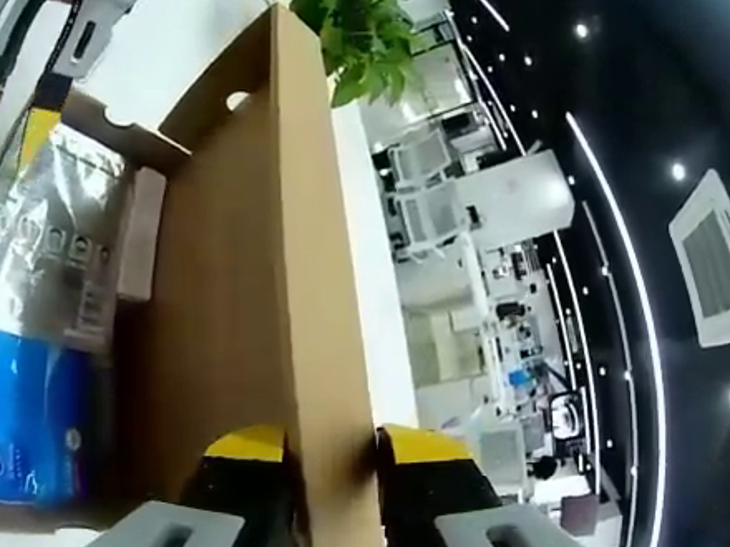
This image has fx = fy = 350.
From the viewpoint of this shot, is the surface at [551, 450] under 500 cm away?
Yes
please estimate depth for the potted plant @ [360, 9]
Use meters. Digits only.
0.487
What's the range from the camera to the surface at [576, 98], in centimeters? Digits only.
353.1
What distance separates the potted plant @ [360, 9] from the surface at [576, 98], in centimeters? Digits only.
451.0
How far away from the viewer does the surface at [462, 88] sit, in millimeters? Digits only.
5254
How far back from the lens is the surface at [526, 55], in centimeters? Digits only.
411.6
